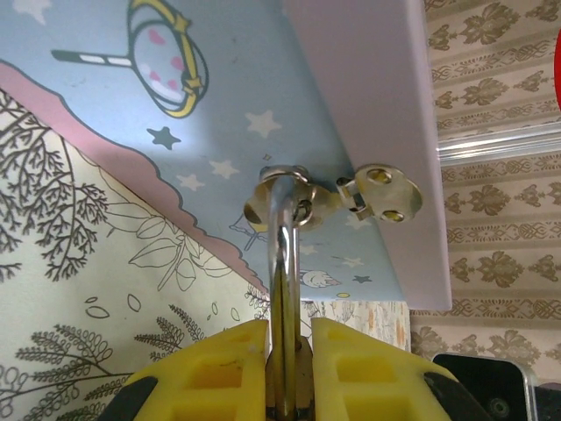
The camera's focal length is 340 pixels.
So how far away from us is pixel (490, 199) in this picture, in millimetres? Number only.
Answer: 680
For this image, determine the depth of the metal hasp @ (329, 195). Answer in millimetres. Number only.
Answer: 77
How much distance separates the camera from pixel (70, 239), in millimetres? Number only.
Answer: 75
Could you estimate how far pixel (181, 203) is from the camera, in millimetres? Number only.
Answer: 93
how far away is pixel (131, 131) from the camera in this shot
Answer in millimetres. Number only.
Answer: 72
